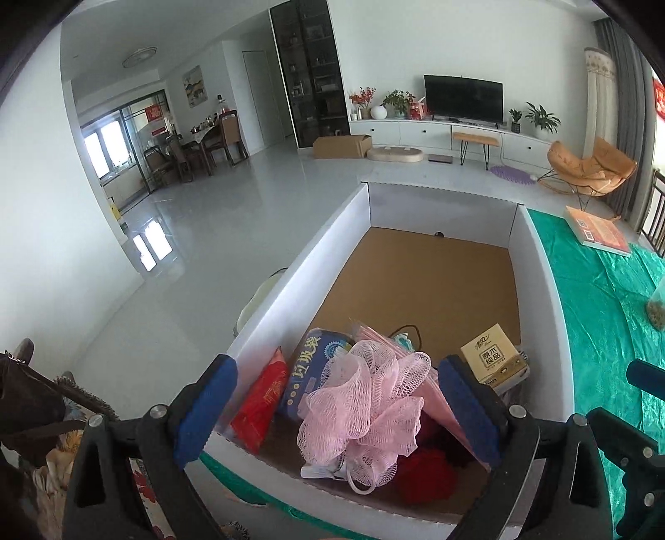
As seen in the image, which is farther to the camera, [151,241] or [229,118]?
[229,118]

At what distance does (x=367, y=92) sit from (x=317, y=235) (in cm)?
306.1

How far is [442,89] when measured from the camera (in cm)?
198.8

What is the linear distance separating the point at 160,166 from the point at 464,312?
521.6cm

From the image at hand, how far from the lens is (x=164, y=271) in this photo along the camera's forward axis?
1634 mm

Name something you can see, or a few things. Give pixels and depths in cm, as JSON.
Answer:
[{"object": "white box", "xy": [540, 266], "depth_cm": 23.5}]

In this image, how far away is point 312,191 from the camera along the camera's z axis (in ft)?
7.06

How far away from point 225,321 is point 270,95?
3.99 meters

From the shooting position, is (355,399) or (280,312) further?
(280,312)

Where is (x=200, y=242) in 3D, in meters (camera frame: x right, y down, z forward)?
(-1.076, -0.339, 1.835)

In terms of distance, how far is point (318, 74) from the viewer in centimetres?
236.2

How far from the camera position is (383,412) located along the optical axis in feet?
0.49

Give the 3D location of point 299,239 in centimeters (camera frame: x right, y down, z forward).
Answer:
(-23.2, -29.6, 163.8)

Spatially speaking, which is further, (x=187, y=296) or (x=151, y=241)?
(x=151, y=241)

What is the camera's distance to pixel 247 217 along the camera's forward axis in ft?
6.58

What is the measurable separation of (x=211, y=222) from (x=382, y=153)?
1.87m

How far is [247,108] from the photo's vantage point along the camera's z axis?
3227 mm

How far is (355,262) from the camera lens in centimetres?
42.7
